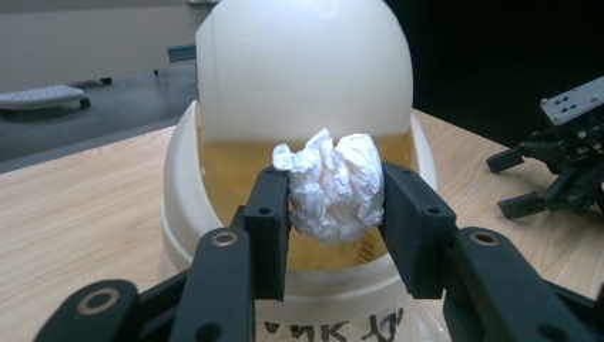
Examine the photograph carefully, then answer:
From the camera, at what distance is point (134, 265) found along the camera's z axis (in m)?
0.270

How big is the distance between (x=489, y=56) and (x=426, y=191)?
0.892 meters

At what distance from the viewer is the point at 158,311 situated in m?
0.064

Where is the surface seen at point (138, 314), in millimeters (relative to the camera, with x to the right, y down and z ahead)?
(-31, 27, 58)

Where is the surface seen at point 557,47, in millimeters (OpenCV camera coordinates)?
(553, -267, 664)

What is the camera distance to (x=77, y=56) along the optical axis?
3.892ft

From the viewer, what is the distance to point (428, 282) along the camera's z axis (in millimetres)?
77

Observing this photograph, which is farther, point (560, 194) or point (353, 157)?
point (560, 194)

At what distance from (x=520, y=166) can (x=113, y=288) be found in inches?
20.85

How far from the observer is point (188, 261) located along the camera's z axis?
116mm

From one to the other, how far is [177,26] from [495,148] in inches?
53.83

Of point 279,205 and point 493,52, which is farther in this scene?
point 493,52

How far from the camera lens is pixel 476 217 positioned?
355 millimetres

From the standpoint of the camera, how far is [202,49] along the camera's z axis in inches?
4.46

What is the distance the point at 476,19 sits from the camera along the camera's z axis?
79.2 cm

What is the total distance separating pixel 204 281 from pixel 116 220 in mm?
306

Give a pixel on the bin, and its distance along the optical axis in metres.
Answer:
(306,79), 0.116 metres

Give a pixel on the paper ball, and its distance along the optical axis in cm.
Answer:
[332, 184], 9.1 cm

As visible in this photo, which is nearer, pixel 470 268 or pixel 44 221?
pixel 470 268
